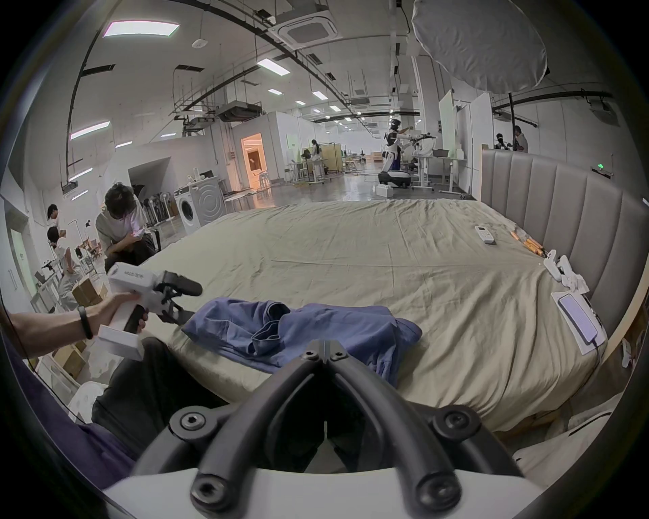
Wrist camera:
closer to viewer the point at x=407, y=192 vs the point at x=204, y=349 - the point at x=204, y=349
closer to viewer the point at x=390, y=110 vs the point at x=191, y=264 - the point at x=191, y=264
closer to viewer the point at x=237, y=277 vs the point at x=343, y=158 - the point at x=237, y=277
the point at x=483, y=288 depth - 356 mm
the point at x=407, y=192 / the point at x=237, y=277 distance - 3632 mm
